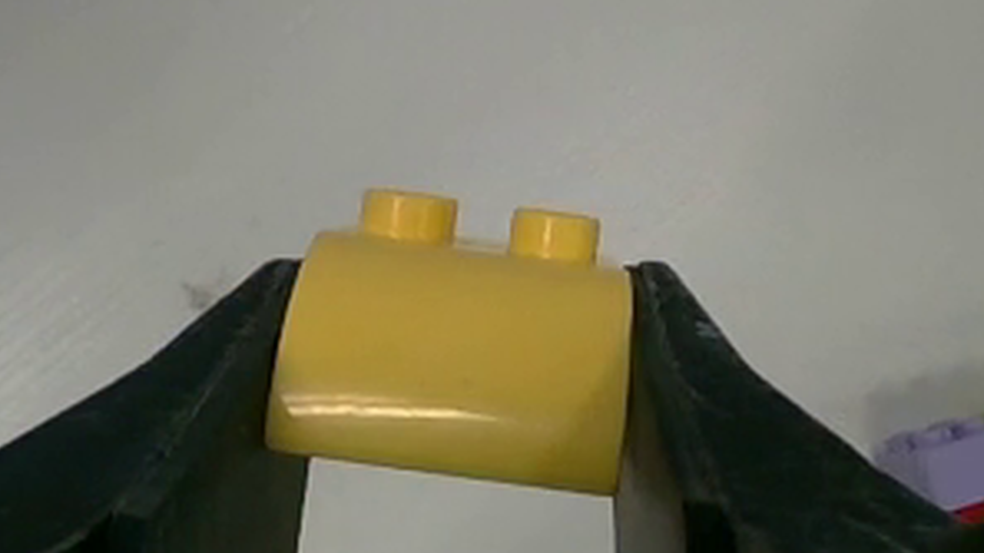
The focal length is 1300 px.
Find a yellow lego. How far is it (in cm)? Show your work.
Pixel: (438, 355)
Endpoints: (439, 473), (470, 243)
Apparent span = sqrt((470 - 439)^2 + (473 - 243)^2) = 232 px
Physical span: about 2.3 cm
Depth = focal length * physical span / apparent span = 1300 * 2.3 / 232 = 12.9 cm
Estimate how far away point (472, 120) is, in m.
0.425
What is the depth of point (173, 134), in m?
0.403
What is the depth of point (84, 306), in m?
0.383
